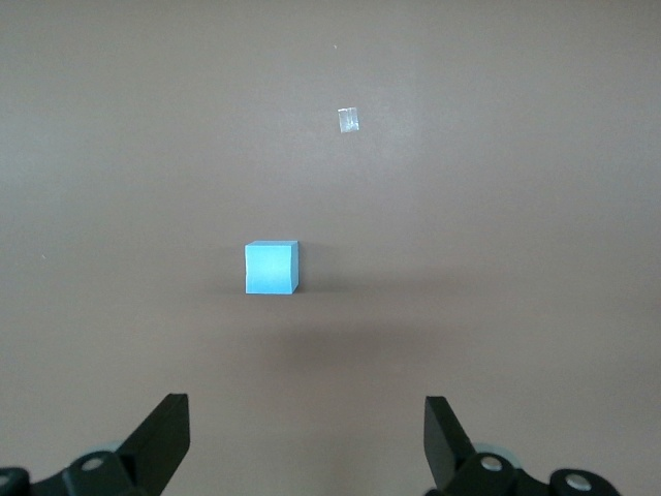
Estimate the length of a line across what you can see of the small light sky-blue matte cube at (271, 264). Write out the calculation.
Actual size ≈ 6.6 cm
Edge pixels: (271, 241), (271, 293)
Size in the image = 293 − 241 = 52 px
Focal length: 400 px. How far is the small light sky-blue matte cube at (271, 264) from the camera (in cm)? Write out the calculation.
Depth = focal length × actual size ÷ size in the image = 400 × 6.6 ÷ 52 = 50.8 cm
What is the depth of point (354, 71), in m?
0.506
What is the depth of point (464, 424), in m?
0.572
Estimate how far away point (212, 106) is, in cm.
52.2
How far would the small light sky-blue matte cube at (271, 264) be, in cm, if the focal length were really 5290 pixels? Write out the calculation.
Depth = focal length × actual size ÷ size in the image = 5290 × 6.6 ÷ 52 = 671.4 cm
